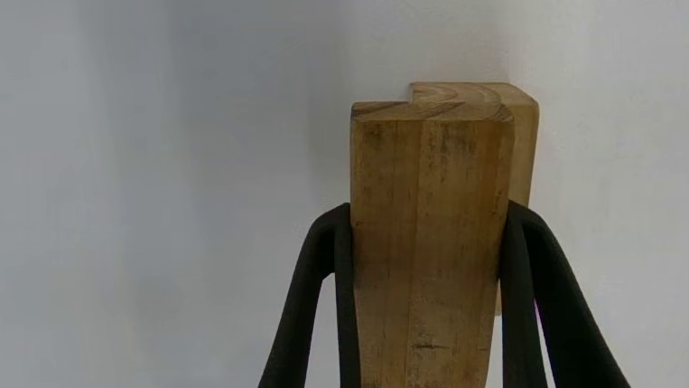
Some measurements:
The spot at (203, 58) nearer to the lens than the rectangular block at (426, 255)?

no

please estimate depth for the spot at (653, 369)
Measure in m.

approximately 0.203 m

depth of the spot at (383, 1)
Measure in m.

approximately 0.164 m

